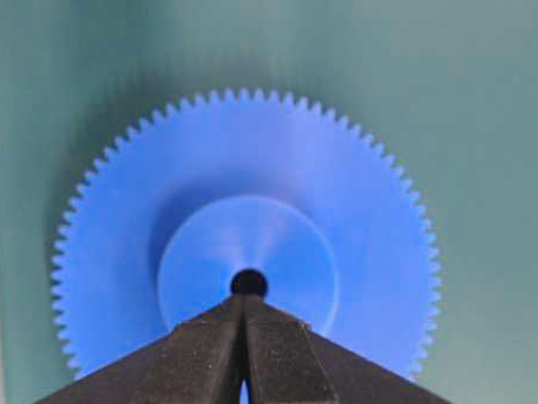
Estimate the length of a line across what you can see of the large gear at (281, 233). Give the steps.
True span ≈ 12.3 cm
Opposite edges: (59, 232), (432, 234)
Span in the image = √((432 − 59)² + (234 − 232)²) = 373 px
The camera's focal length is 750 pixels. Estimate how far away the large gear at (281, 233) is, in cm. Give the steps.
Depth = focal length × true span / span in the image = 750 × 12.3 / 373 = 24.7 cm
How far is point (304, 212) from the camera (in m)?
0.247
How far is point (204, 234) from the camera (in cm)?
23.7
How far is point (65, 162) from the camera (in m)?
0.256
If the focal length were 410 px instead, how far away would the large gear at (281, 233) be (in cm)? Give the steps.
Depth = focal length × true span / span in the image = 410 × 12.3 / 373 = 13.5 cm
